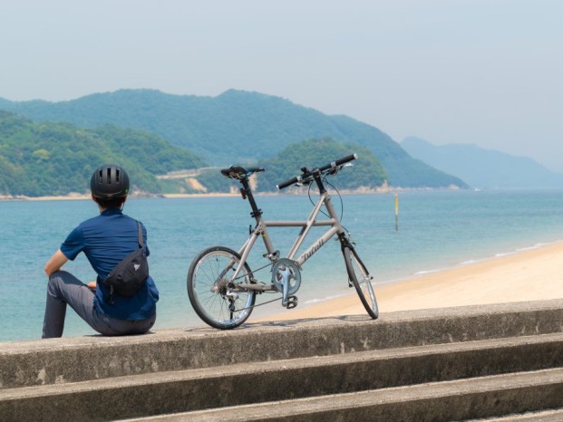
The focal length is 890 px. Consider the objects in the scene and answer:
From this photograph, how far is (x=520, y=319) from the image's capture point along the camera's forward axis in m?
5.91

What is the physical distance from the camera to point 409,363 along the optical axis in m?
5.28

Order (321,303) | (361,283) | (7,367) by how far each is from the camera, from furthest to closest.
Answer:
(321,303)
(361,283)
(7,367)

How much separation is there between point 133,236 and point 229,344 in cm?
96

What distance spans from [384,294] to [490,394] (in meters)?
22.0

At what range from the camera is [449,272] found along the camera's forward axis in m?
35.1

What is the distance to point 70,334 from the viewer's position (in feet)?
76.2

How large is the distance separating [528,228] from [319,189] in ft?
220

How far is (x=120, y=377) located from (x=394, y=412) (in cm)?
151

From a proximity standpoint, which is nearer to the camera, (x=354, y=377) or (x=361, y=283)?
(x=354, y=377)

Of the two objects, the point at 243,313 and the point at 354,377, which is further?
the point at 243,313

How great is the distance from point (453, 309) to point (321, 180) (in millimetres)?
1421

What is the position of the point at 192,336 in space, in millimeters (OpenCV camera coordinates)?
(-500, 707, 5044)

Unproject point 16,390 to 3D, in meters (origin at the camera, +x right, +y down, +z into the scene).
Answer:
(-1.34, 0.91, 4.54)

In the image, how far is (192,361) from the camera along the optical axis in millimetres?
5001

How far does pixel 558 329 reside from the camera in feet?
19.8

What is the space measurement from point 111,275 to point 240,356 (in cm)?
91

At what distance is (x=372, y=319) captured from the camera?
586 cm

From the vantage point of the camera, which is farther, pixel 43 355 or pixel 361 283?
pixel 361 283

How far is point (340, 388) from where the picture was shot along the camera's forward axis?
512cm

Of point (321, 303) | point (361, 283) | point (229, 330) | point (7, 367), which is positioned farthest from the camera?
point (321, 303)

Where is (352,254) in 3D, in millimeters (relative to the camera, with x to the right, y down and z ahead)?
(544, 338, 6871)

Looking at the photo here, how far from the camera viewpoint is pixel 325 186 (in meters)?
7.01
